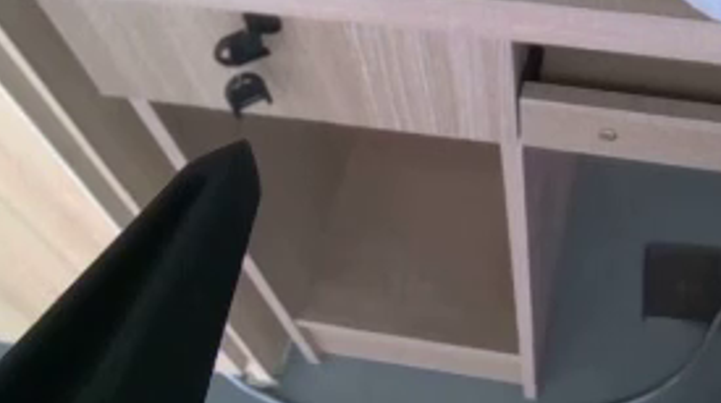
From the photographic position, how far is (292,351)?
1076mm

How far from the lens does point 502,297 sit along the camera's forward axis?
36.96 inches

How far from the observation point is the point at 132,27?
53.0 cm

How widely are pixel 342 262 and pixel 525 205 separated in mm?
407

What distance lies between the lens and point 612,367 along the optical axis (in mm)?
987

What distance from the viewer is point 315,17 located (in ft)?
1.501

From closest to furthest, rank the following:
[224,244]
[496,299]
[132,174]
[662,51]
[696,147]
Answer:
1. [224,244]
2. [662,51]
3. [696,147]
4. [132,174]
5. [496,299]

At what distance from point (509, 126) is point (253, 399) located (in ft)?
2.126

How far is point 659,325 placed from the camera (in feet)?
3.281

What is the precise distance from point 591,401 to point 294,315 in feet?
1.165

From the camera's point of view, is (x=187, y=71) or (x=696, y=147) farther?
(x=187, y=71)

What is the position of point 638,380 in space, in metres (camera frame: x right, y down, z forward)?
(0.328, 0.213, 0.973)

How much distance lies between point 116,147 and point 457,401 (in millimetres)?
519

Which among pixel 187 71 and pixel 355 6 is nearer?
pixel 355 6

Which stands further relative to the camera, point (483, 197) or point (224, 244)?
point (483, 197)

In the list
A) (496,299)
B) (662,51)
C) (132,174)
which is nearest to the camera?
(662,51)

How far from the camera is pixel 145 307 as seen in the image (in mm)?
100

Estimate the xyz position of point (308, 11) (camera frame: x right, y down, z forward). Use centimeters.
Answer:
(-2.5, -9.9, 45.6)

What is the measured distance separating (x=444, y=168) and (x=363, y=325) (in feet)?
0.701

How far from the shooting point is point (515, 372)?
954 mm

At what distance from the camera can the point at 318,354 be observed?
3.458ft

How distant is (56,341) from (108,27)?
18.56 inches

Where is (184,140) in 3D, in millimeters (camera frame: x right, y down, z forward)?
(-131, -47, 690)
